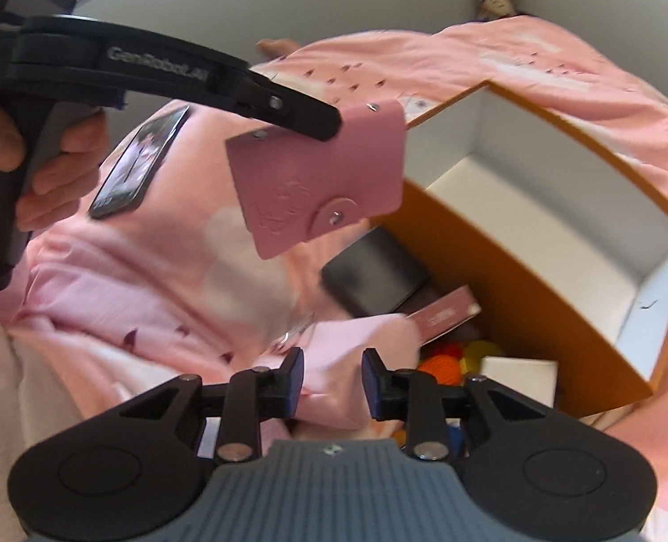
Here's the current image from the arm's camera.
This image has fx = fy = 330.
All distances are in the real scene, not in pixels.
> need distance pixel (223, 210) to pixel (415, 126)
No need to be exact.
Roughly 0.18m
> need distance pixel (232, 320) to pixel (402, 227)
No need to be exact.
Roughly 0.16m
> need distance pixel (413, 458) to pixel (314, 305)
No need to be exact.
Roughly 0.23m
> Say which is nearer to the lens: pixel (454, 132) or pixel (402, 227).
Pixel (402, 227)
